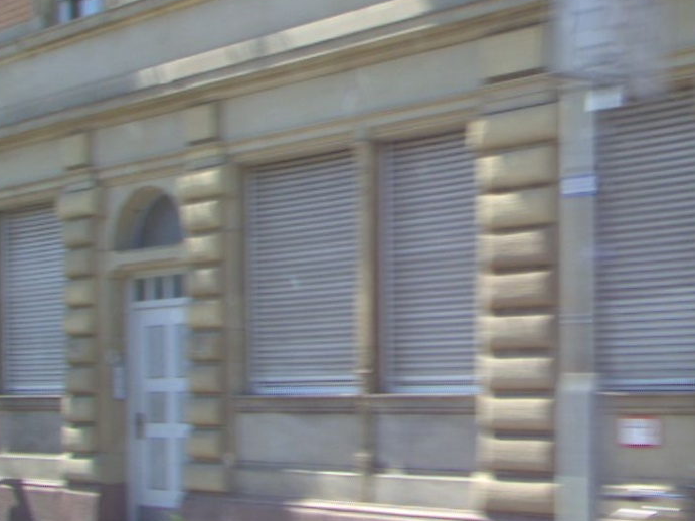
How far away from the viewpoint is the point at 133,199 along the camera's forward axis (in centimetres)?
1038

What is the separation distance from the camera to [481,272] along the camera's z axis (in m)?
7.40

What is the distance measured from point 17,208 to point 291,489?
517 centimetres

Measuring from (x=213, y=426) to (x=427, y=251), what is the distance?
8.62 ft

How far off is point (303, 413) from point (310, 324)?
793 mm

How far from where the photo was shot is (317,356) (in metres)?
8.72

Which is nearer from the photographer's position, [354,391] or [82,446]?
[354,391]

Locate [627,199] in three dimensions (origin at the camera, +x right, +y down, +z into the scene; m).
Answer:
(1.95, -0.43, 6.82)

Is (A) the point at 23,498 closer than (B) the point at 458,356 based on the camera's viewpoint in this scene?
No

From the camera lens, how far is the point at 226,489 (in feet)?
29.3

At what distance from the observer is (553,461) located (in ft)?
22.0

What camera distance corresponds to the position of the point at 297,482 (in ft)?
27.6

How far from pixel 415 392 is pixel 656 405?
227 cm

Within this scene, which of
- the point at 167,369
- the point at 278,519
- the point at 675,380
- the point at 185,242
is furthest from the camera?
the point at 167,369

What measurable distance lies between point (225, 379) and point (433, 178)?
2637 millimetres

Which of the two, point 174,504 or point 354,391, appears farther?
point 174,504

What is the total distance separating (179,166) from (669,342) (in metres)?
5.07

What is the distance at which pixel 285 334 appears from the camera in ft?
29.5

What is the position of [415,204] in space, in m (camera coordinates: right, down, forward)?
(0.57, -0.43, 8.12)

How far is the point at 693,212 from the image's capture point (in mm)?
6481

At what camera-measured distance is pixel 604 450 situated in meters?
3.72

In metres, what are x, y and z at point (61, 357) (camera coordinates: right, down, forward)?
(-2.98, 1.04, 11.24)

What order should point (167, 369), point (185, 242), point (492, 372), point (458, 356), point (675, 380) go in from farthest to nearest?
point (167, 369), point (185, 242), point (458, 356), point (492, 372), point (675, 380)
